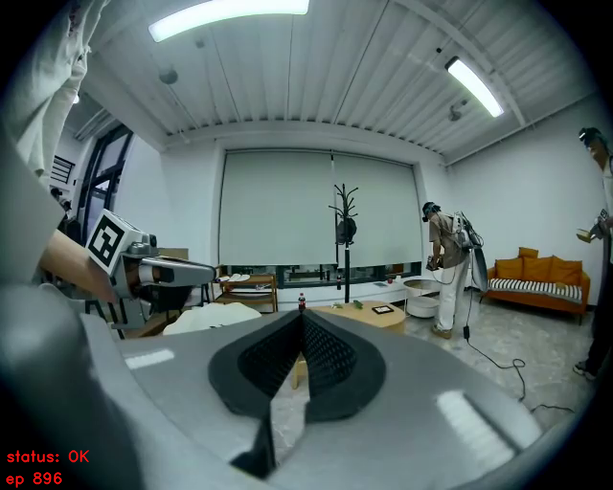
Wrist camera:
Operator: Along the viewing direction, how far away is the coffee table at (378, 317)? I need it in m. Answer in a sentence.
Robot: The camera is separated from the coffee table at (378, 317) by 0.95 m.
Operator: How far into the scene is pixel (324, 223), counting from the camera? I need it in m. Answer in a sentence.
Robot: The range from the camera to pixel (324, 223) is 2.08 m.
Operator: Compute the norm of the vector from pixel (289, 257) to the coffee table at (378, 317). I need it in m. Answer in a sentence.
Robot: Between pixel (289, 257) and the coffee table at (378, 317), the distance is 1.35 m.
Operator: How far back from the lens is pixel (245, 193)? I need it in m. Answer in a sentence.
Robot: Seen from the camera, pixel (245, 193) lies at a depth of 2.00 m.
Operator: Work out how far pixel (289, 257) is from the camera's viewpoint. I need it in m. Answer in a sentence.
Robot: In this image, the depth of pixel (289, 257) is roughly 2.02 m.
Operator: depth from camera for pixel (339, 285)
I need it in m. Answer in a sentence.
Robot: From the lens, pixel (339, 285) is about 1.92 m away.
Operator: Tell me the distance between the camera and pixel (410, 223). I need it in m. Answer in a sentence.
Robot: In camera coordinates, pixel (410, 223) has a depth of 2.22 m.
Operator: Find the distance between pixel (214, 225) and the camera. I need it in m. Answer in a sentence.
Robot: From where the picture was taken, pixel (214, 225) is about 1.84 m away.
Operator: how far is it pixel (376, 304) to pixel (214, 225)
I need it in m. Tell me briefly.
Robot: Straight-line distance, pixel (376, 304) to pixel (214, 225): 2.16 m.
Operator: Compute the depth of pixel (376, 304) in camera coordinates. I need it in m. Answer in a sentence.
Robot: From where the picture was taken, pixel (376, 304) is about 1.21 m away.
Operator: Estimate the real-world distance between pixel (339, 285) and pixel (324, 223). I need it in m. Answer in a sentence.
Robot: The distance from pixel (339, 285) to pixel (324, 223) is 0.91 m.
